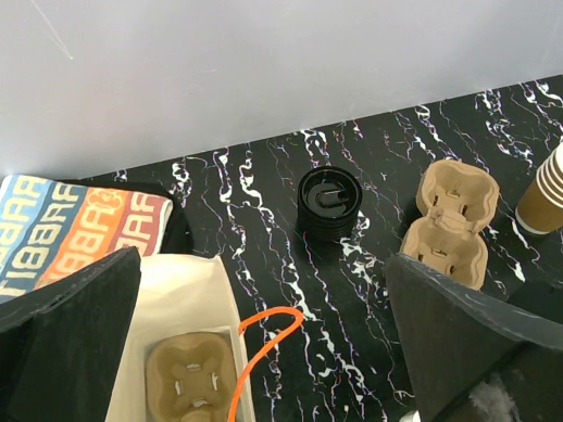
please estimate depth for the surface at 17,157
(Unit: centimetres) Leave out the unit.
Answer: 61.0
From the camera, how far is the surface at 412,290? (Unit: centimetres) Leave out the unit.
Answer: 12.4
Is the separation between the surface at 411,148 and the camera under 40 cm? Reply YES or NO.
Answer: NO
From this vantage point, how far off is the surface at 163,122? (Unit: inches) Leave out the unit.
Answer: 25.2
